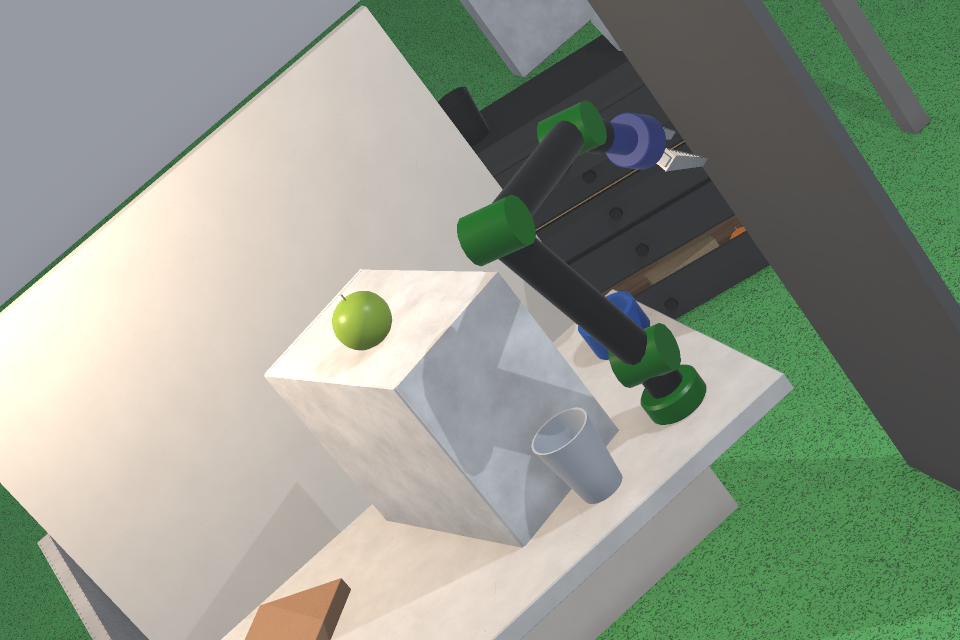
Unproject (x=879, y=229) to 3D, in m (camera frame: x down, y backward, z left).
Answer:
(-0.119, -2.790, -0.524)

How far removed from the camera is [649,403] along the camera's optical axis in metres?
2.816

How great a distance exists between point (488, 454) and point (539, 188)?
1.165 ft

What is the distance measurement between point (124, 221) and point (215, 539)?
53.5cm

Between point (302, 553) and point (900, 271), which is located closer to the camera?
point (900, 271)

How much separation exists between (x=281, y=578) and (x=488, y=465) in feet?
2.493

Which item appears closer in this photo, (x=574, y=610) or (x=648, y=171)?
(x=574, y=610)

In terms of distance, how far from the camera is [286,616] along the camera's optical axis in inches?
117.44

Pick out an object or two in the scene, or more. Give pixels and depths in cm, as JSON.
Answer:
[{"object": "cup", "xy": [578, 455], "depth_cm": 272.5}]

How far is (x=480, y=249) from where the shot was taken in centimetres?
257.1

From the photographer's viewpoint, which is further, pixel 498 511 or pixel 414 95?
pixel 414 95

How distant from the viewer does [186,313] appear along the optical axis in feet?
10.657

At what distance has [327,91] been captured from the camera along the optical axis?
3.252m

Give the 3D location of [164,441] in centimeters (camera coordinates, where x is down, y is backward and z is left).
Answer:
(18.8, -328.2, 48.7)

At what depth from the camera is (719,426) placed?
2.740 metres

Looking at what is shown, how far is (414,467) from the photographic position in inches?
111.75

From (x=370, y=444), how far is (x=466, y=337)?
0.245 metres

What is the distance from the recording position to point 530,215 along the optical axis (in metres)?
2.599
